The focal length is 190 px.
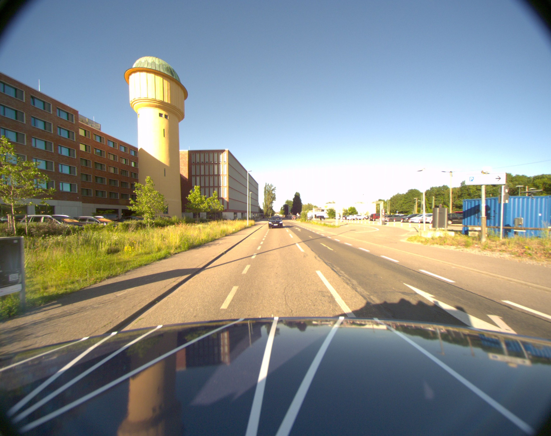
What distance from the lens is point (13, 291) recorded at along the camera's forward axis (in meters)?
3.13

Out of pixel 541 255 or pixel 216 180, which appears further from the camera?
pixel 216 180

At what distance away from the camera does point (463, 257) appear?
23.9 feet

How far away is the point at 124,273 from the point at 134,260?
6.33 ft

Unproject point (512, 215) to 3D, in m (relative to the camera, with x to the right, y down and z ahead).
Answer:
(12.29, -0.23, 10.07)

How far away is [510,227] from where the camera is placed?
9.34 m

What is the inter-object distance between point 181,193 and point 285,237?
172 ft

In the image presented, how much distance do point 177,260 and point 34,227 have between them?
11.2m

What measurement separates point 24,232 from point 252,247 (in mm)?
12821

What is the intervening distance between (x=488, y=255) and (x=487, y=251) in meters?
0.69

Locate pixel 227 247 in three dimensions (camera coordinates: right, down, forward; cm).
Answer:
(-278, 152, 1098)

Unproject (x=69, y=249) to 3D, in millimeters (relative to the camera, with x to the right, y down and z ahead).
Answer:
(-6992, 997, 6521)

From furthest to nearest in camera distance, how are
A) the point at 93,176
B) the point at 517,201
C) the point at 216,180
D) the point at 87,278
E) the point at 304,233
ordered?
the point at 216,180
the point at 93,176
the point at 304,233
the point at 517,201
the point at 87,278

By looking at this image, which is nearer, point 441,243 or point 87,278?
point 87,278

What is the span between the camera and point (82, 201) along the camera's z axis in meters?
35.0

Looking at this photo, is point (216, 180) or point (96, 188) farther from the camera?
point (216, 180)

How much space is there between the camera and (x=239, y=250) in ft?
33.6

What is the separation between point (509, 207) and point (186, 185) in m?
62.0

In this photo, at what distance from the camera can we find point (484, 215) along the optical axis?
1118cm

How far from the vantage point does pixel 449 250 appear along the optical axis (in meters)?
8.68

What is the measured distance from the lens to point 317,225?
104 feet

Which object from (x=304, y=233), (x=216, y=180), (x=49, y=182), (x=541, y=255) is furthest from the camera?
(x=216, y=180)

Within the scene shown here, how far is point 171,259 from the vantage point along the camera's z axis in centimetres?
763
